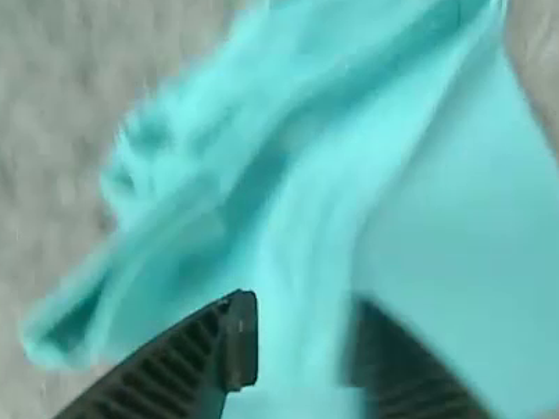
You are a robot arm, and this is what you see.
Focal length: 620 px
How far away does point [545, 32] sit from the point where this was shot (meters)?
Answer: 0.202
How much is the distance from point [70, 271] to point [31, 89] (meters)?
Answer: 0.060
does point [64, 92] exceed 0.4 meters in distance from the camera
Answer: No
